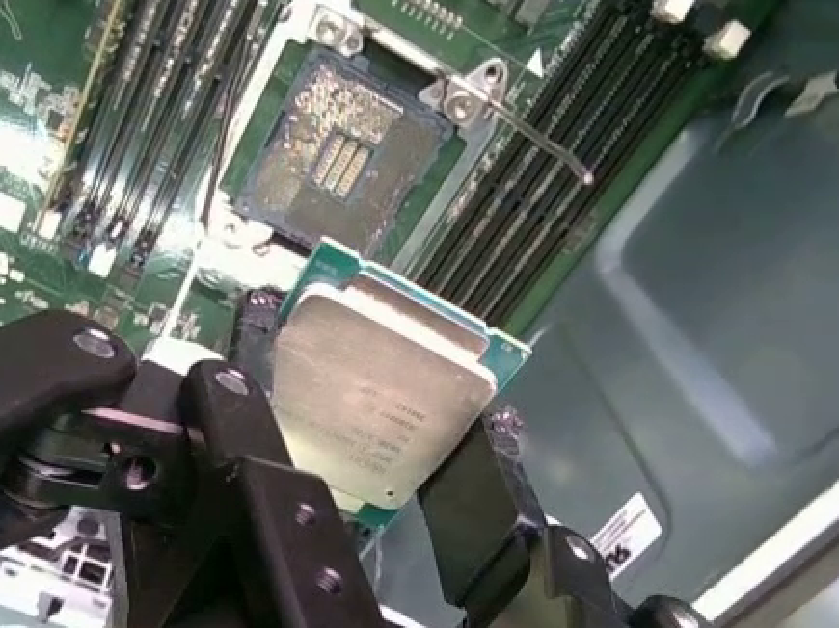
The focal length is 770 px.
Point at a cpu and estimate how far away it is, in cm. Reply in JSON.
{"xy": [380, 395], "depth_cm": 14.7}
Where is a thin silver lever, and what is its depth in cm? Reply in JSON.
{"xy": [544, 143], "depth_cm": 24.5}
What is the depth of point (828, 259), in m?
0.178
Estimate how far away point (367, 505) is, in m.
0.163
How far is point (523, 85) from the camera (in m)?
0.238
